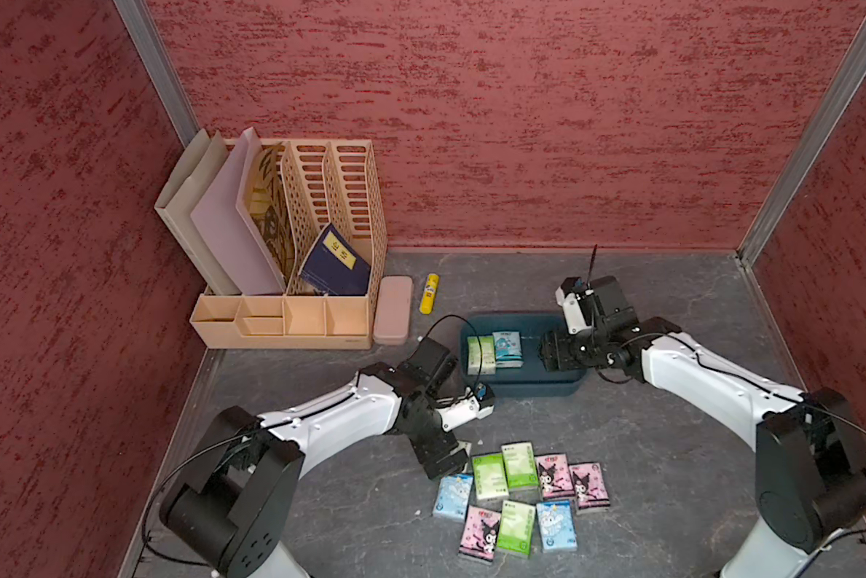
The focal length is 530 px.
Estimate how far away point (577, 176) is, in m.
1.12
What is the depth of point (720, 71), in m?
0.93
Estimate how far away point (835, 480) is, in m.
0.49
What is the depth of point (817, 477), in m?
0.47
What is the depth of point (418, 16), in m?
0.85
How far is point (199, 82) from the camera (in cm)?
95.6
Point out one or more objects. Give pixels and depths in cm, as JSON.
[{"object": "green tissue pack", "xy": [519, 459], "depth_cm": 88.6}, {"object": "pink Kuromi tissue pack", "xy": [556, 481], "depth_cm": 86.8}, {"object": "pink Kuromi pack", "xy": [588, 480], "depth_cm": 86.8}, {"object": "green tissue pack", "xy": [490, 479], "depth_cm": 86.8}, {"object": "gold patterned book", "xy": [269, 207], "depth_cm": 103.1}, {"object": "beige folder", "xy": [196, 170], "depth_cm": 93.1}]
